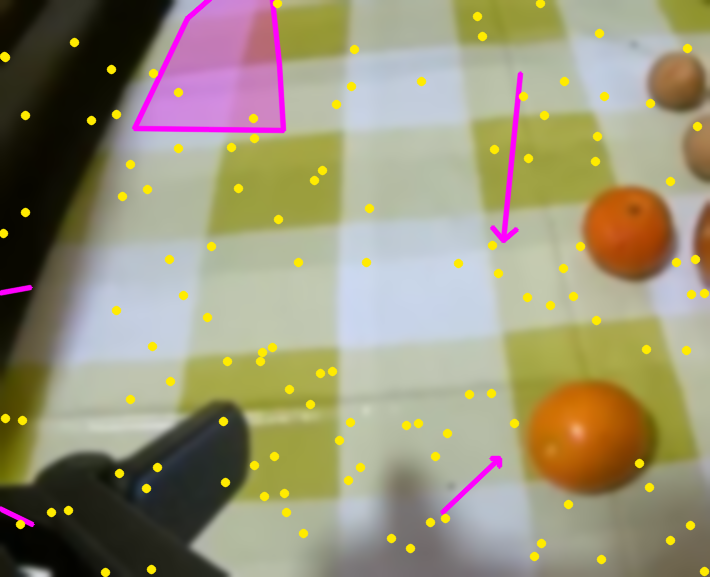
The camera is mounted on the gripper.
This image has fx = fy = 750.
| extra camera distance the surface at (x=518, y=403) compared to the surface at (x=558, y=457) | 4 cm |
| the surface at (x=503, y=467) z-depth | 22 cm |
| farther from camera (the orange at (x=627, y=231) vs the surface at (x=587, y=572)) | the orange at (x=627, y=231) |
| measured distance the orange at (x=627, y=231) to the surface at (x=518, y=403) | 7 cm |
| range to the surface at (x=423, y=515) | 22 cm |
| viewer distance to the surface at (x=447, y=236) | 29 cm |
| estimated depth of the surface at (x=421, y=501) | 22 cm |
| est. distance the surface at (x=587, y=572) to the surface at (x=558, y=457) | 4 cm |
